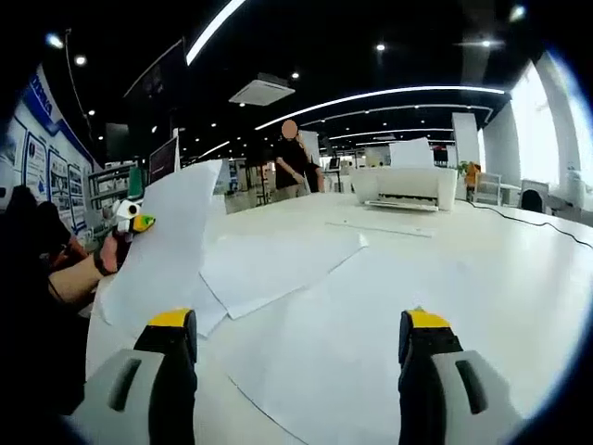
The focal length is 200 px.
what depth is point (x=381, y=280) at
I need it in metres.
0.229 m.
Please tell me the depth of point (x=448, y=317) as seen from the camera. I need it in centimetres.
13.4 cm.
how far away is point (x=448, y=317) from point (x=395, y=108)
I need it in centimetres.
559.8 cm.
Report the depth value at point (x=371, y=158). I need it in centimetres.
509.5 cm.
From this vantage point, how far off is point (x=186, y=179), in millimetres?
288 mm.
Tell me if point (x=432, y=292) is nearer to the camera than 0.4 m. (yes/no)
Yes.
